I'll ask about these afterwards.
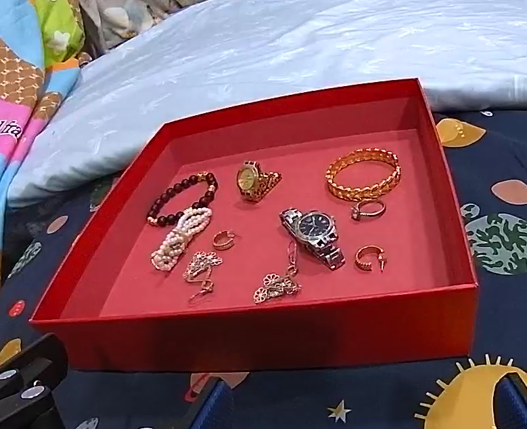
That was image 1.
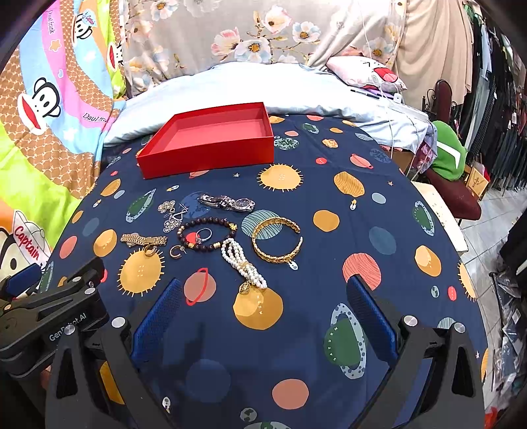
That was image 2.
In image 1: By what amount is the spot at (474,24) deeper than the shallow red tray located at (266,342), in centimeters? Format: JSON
{"estimate_cm": 32.3}

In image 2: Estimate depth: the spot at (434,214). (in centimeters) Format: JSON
{"estimate_cm": 24.9}

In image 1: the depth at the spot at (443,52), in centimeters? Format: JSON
{"estimate_cm": 41.3}

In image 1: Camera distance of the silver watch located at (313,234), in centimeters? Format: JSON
{"estimate_cm": 24.5}

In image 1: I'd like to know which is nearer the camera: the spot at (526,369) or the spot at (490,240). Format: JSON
{"estimate": "spot at (526,369)"}

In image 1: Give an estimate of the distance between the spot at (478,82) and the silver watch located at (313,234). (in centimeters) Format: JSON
{"estimate_cm": 23.3}

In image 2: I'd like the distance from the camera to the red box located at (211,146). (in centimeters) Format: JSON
{"estimate_cm": 29.4}

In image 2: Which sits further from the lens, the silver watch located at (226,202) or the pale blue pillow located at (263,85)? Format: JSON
{"estimate": "pale blue pillow"}

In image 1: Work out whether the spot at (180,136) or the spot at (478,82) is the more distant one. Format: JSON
{"estimate": "spot at (180,136)"}

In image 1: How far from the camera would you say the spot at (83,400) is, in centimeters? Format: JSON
{"estimate_cm": 22.2}

